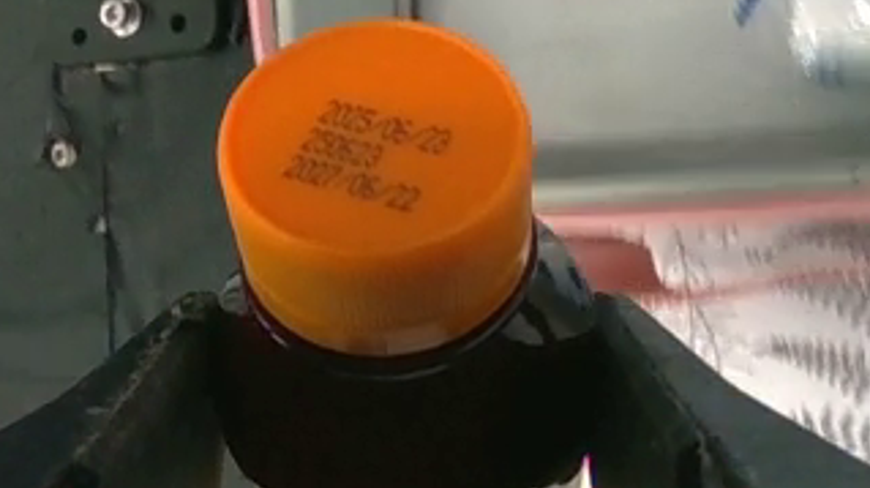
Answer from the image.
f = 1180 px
### Measured from the camera's view, what's the offset of the bottle at 405,323 from the orange cap at 372,143 in left/right, up/down and forward/back?
Right: 3 mm; down: 17 mm; forward: 1 mm.

### Would the gripper, opening to 60 mm, be too small for the orange cap at 372,143?
No.

